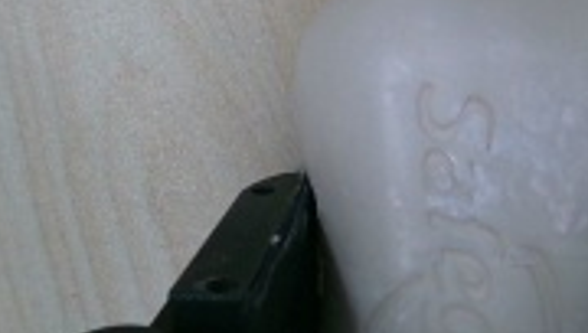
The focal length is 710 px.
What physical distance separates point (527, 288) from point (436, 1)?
0.105ft

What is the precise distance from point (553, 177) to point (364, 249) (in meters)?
0.022

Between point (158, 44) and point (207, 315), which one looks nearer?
point (207, 315)

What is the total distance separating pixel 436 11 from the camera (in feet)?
0.243

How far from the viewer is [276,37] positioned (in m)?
0.118

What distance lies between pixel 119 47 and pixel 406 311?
0.072m

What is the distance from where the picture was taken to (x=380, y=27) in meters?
0.076

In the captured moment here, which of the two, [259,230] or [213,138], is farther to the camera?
[213,138]

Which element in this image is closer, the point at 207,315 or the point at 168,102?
the point at 207,315

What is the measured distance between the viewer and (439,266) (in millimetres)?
73

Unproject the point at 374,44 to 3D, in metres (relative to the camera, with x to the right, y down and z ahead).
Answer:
(0.009, -0.013, 0.076)

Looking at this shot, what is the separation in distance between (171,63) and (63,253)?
3.6cm

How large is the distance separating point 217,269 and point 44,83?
2.58 inches

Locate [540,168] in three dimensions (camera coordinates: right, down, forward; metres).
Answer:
(0.026, 0.000, 0.071)

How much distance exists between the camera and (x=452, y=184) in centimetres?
7.3

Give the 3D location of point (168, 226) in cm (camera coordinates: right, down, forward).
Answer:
(-2.0, 1.0, 12.1)

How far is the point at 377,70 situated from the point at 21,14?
74 millimetres

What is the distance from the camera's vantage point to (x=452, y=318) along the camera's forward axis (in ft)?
0.236

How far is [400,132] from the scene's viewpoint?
0.243ft

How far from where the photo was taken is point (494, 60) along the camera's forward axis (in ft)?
0.236

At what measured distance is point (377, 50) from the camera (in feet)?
0.247
